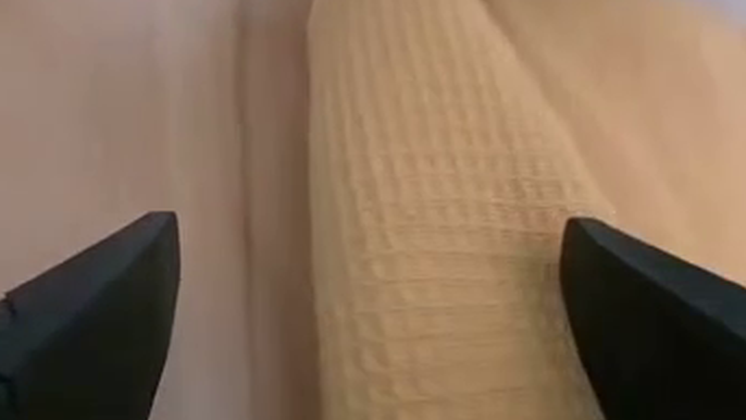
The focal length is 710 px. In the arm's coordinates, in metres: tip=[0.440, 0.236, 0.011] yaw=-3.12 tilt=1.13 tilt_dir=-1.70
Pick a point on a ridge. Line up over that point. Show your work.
Ridge: pixel (427, 159)
Spot straight below the gripper: (363, 257)
Gap right in the picture ~ 0.011 m
Gap up in the picture ~ 0.019 m
Picture right, in the arm's axes = (cos(yaw), sin(yaw)) = (cos(-3.12), sin(-3.12)) = (-1.000, -0.022)
Picture up, in the arm's axes = (-sin(yaw), cos(yaw)) = (0.022, -1.000)
Move = gap right * picture right + gap up * picture up = 0.011 * (-1.000, -0.022) + 0.019 * (0.022, -1.000) = (-0.011, -0.019) m
Goal = tip + move = (0.440, 0.236) + (-0.011, -0.019) = (0.429, 0.217) m
Length of the move = sqrt((-0.011)**2 + (-0.019)**2) = 0.022 m
Already lined up (within 0.02 m)? 0.022 >= 0.02, so no
